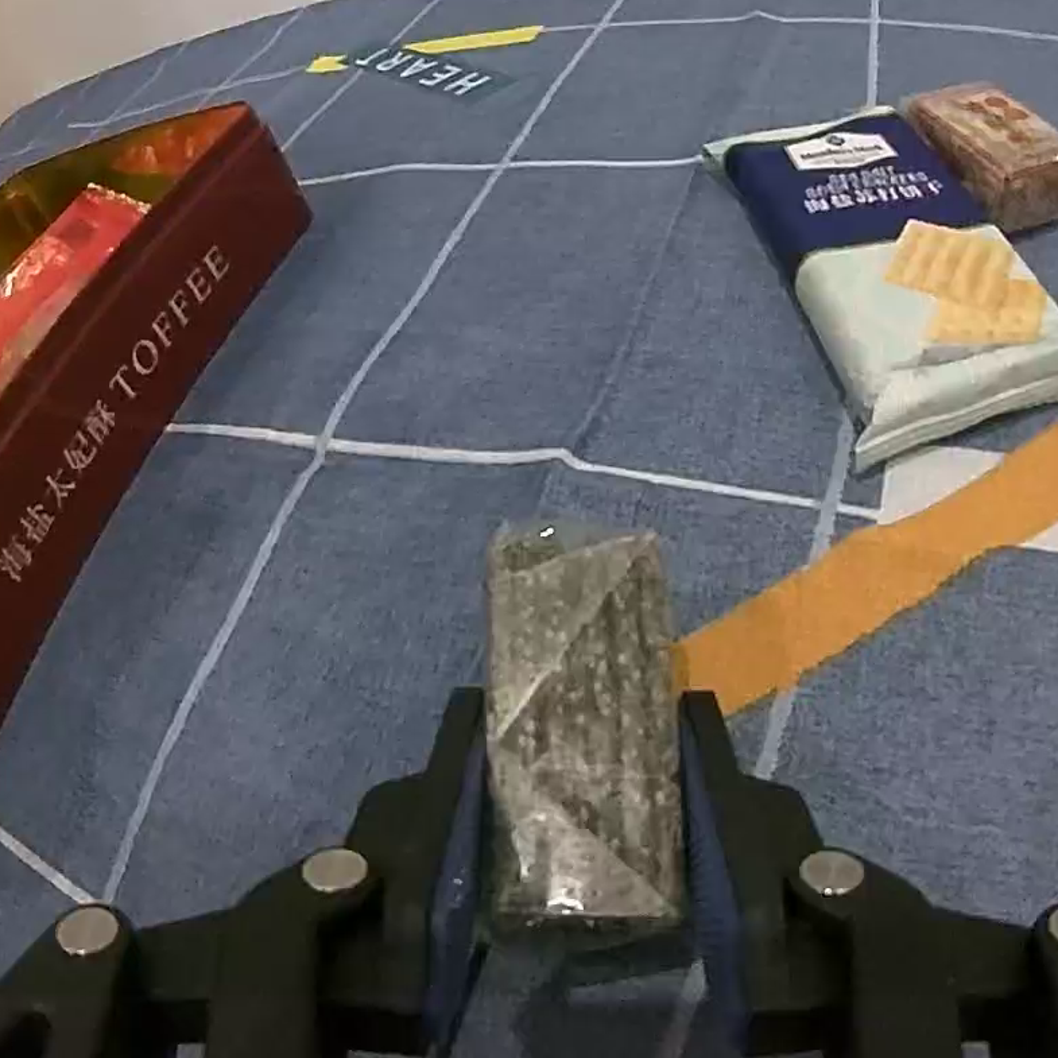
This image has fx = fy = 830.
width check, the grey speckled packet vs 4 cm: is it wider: No
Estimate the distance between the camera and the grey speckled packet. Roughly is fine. 11 cm
